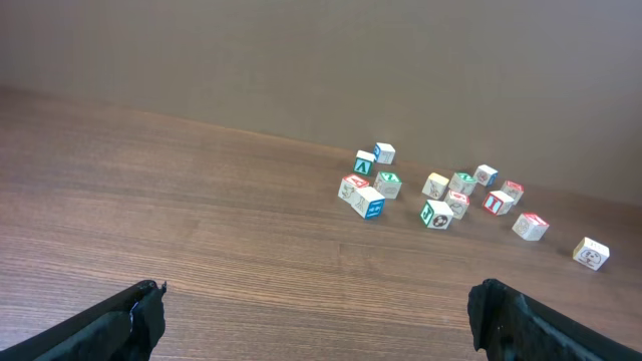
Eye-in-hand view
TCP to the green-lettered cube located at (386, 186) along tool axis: 375 millimetres
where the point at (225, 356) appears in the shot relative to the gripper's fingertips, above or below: below
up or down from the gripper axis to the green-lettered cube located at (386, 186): down
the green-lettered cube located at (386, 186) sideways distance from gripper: 99 millimetres to the right
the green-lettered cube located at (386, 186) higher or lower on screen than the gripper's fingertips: higher
